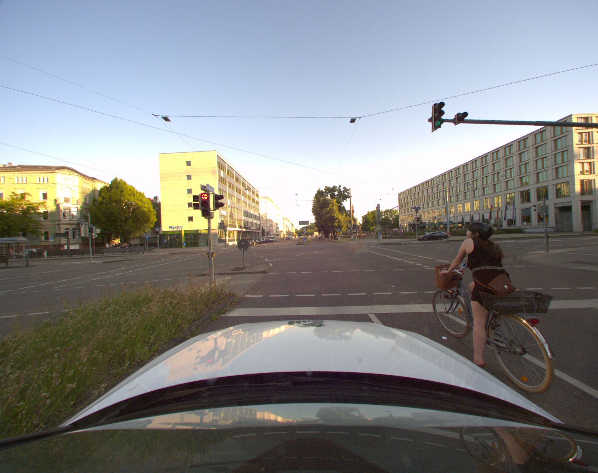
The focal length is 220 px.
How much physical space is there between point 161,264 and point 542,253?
25.6 meters

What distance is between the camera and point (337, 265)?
1172 centimetres

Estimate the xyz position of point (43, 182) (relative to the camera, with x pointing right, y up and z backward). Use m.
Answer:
(-50.93, 10.23, -43.88)

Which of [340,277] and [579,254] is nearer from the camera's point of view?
[340,277]

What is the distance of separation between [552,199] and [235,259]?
67.0 m

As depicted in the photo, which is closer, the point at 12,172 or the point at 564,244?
the point at 564,244

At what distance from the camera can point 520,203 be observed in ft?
181

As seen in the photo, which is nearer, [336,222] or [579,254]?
[579,254]

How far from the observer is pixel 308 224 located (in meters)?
46.3

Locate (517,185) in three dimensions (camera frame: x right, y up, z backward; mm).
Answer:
(53432, 12334, -55809)

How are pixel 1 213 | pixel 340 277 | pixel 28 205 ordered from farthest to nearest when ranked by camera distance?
pixel 1 213 > pixel 28 205 > pixel 340 277

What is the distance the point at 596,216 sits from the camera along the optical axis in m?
43.7

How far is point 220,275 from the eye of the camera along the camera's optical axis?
979 cm

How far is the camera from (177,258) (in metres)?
20.2

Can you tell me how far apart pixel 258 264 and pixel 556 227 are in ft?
217

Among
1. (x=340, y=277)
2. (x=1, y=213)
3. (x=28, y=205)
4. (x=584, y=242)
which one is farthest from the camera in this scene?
(x=1, y=213)

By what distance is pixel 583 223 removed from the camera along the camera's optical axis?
1721 inches

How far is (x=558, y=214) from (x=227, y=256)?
67075 mm

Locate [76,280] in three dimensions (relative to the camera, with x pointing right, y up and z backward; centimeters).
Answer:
(-1161, -226, -1144)

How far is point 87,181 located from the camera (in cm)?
4949

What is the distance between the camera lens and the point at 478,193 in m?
68.6

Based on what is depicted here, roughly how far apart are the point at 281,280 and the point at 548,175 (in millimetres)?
69061

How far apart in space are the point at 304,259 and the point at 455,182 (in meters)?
85.0
